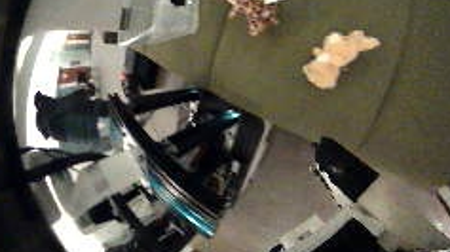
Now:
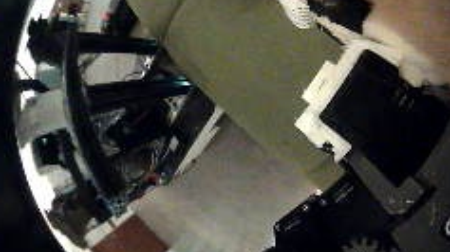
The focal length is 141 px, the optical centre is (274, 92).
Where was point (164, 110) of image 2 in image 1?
[220, 142]
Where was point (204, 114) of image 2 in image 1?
[257, 134]
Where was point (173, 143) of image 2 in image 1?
[235, 166]
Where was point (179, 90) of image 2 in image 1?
[234, 119]
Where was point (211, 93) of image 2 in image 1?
[266, 114]
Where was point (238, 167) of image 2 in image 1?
[290, 175]
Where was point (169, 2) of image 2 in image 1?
[204, 53]
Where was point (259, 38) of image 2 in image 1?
[291, 65]
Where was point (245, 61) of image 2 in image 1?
[287, 83]
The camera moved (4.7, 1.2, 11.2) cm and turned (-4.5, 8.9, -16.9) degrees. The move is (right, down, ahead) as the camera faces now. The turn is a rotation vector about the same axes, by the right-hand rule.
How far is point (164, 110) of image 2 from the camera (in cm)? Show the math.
In image 1: (220, 142)
Lens distortion: too large to triangulate
Estimated depth ≈ 49.0 cm
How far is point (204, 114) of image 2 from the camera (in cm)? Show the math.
In image 1: (257, 134)
Lens distortion: too large to triangulate
Estimated depth ≈ 46.8 cm
